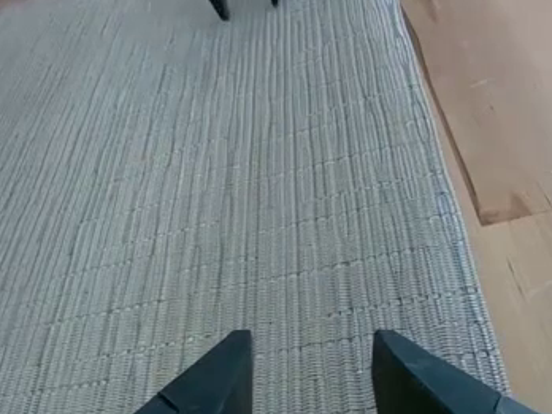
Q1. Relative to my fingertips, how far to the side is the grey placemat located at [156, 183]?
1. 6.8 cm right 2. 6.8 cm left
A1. 2

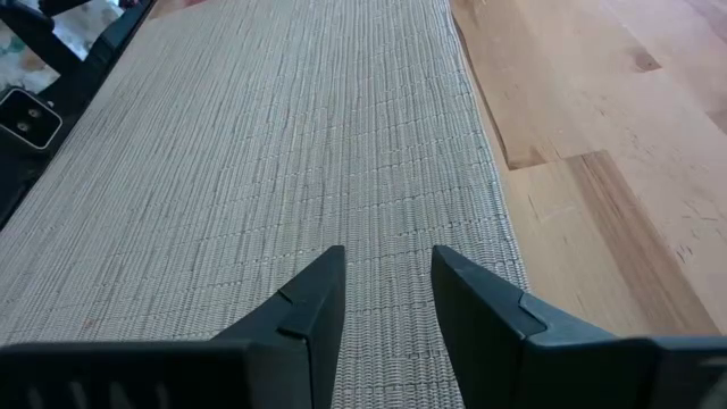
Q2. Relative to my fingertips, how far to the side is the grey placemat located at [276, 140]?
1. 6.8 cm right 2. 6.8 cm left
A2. 2

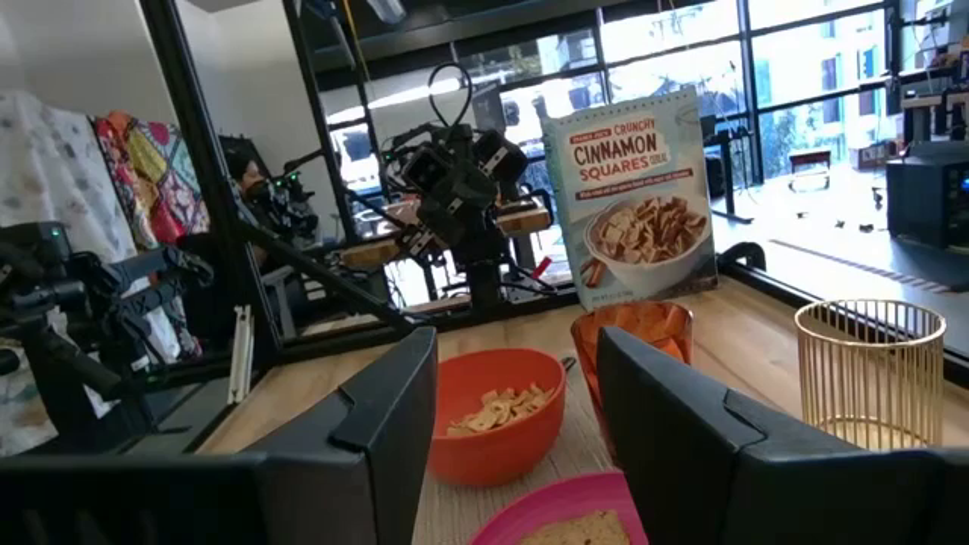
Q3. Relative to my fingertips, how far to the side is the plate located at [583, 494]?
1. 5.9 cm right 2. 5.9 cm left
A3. 1

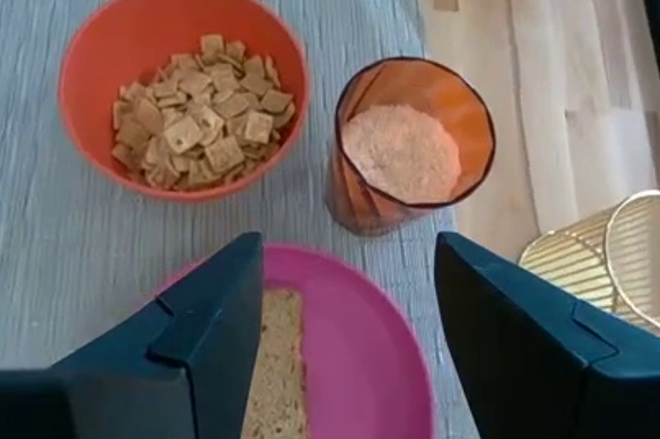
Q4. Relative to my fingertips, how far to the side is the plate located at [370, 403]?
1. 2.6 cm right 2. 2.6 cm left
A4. 1

